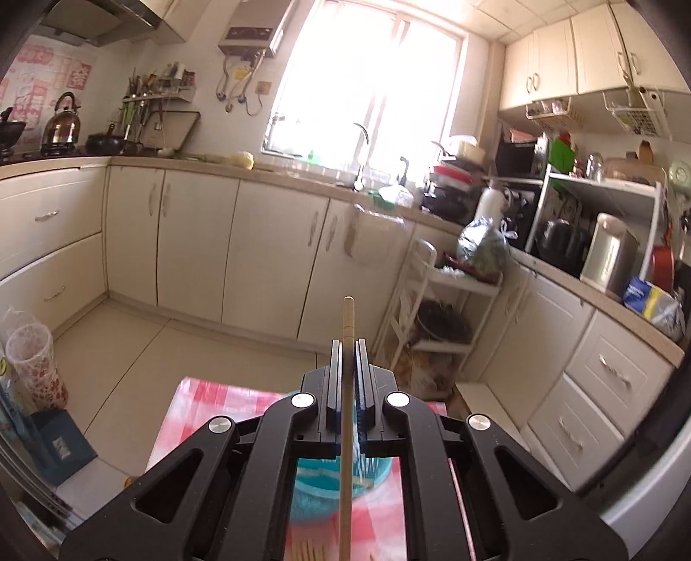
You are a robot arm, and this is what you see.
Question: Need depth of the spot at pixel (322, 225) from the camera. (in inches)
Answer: 41.5 inches.

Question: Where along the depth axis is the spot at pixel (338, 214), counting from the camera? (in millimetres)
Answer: 1046 millimetres.

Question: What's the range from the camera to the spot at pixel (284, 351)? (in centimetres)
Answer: 124.2 centimetres.

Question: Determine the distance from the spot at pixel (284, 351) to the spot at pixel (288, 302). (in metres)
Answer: 0.266 metres.

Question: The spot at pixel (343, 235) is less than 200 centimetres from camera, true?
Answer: Yes.

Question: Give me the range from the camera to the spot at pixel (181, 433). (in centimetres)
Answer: 29.6 centimetres.

